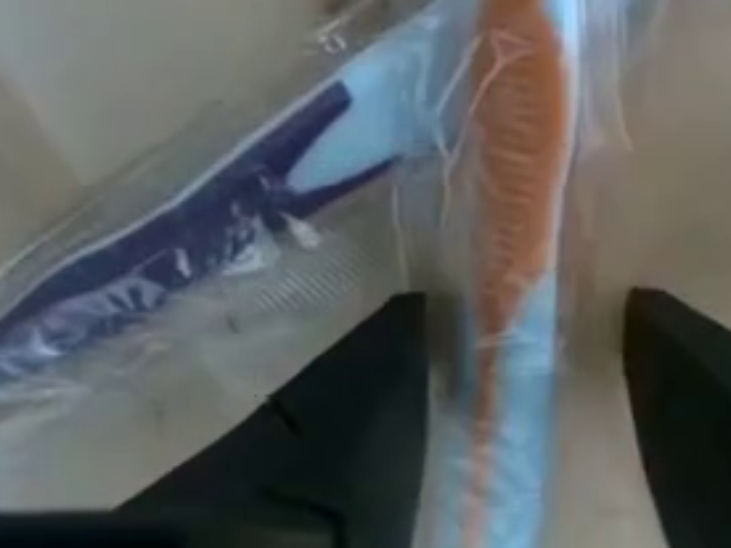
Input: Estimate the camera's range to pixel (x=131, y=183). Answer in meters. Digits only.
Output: 0.102
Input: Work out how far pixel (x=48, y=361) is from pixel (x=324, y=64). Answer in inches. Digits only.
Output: 1.9
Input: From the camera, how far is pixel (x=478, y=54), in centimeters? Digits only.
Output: 8.6
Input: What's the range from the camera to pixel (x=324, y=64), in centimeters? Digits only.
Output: 9.4
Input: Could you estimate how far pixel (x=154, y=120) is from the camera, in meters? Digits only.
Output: 0.100
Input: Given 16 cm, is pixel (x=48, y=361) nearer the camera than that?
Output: Yes.
